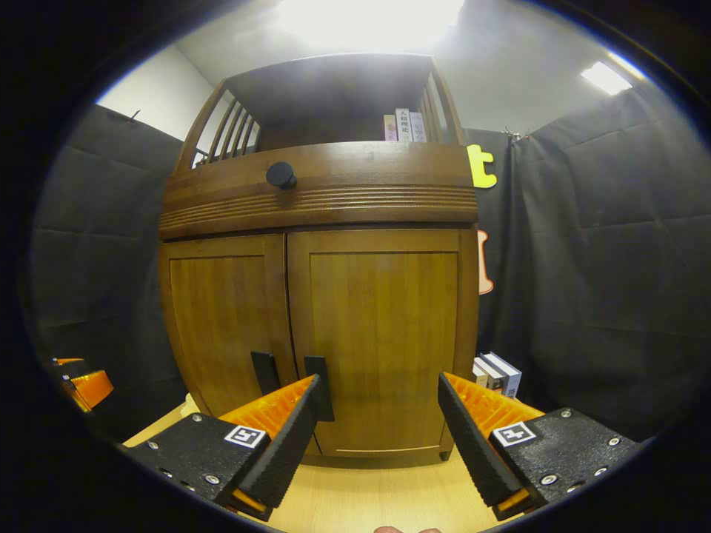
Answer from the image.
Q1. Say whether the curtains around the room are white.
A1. No, they're dark.

Q2. Estimate, in the real 3D scene, the distance from the round dark knob near (281, 175) to the books near (406, 126).
A2. 18 in

Q3. Give the depth of the books near (406, 126) relative to the camera.
A3. 22 in

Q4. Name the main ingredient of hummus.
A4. Chickpeas.

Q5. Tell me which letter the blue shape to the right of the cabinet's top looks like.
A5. The shape there is yellow rather than blue, and it looks like a lowercase t.

Q6. How far apart, point to point, are the point at (282, 309) and the point at (452, 402)?
A6. 11 in

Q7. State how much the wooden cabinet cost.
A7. Can't tell from the photo.

